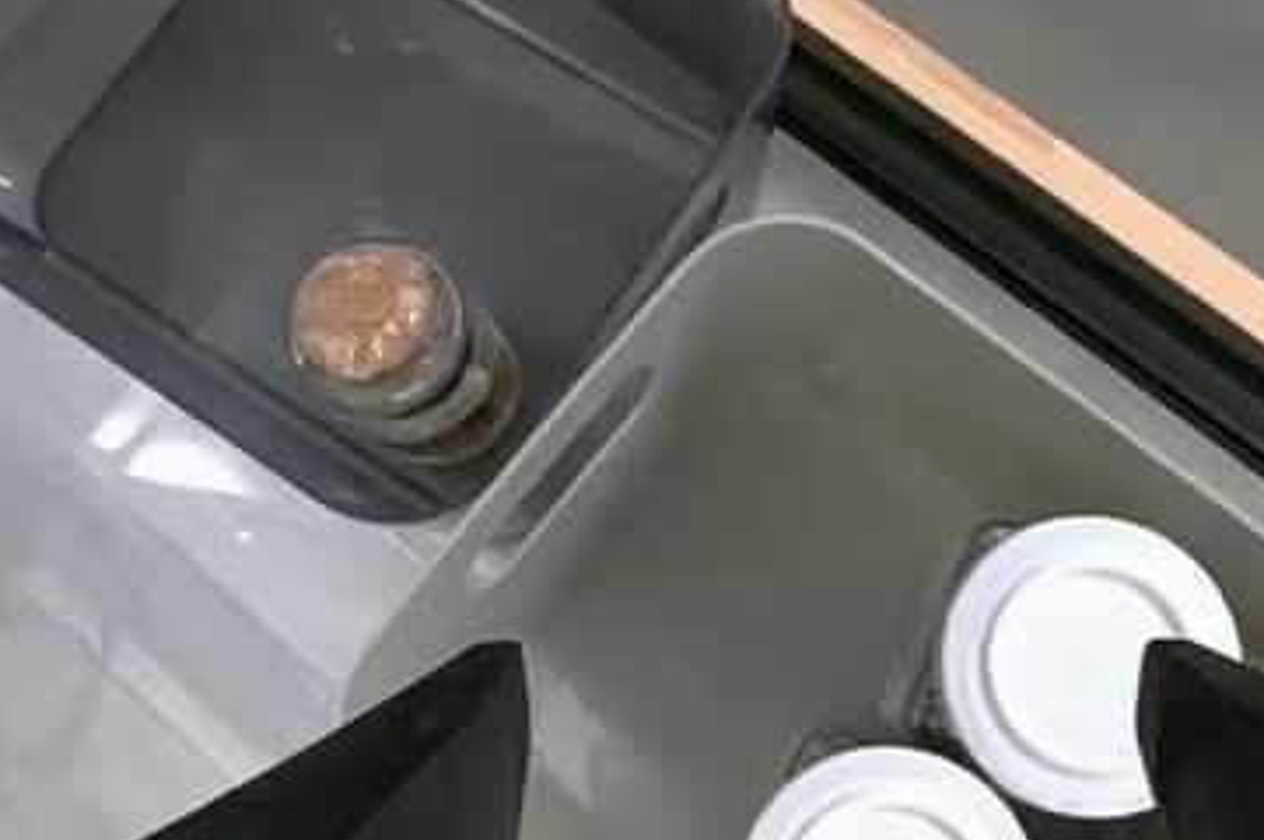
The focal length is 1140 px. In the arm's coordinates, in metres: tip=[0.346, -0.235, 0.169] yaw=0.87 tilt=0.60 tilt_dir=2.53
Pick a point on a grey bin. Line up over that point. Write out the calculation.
Grey bin: pixel (831, 407)
Where the gripper would land: (826, 738)
Gap right in the picture ~ 0.001 m
Gap up in the picture ~ 0.082 m
Picture right, in the arm's axes = (cos(yaw), sin(yaw)) = (cos(0.87), sin(0.87)) = (0.645, 0.764)
Picture up, in the arm's axes = (-sin(yaw), cos(yaw)) = (-0.764, 0.645)
Move = gap right * picture right + gap up * picture up = 0.001 * (0.645, 0.764) + 0.082 * (-0.764, 0.645) = (-0.062, 0.054) m
New position = tip + move = (0.346, -0.235) + (-0.062, 0.054) = (0.284, -0.181) m
Length of the move = sqrt((-0.062)**2 + 0.054**2) = 0.082 m
Lined up to begin with (within 0.02 m)? 0.082 >= 0.02, so no
